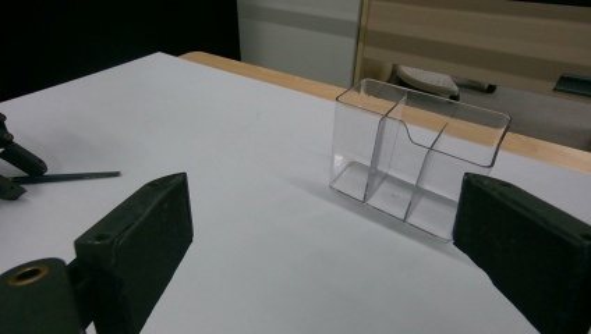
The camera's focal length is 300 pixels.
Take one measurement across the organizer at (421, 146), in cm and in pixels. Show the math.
Actual size: about 11.3 cm
Opposite edges: (383, 210), (430, 94)
Apparent size = sqrt((430 - 383)^2 + (210 - 94)^2) = 125 px
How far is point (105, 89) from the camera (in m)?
0.503
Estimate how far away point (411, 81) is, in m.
1.796
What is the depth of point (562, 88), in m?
1.105
